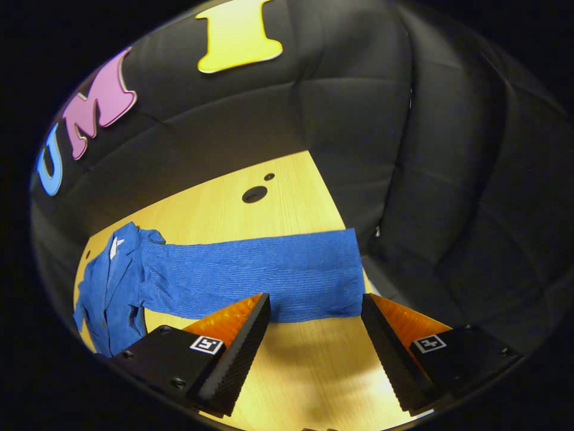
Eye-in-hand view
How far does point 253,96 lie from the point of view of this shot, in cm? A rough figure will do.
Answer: ~34 cm
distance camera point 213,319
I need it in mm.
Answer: ~100 mm
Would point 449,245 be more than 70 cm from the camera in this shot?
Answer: no
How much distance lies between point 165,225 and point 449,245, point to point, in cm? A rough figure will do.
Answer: ~81 cm
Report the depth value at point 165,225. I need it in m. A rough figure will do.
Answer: ~0.40 m
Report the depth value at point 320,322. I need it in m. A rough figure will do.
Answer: ~0.17 m
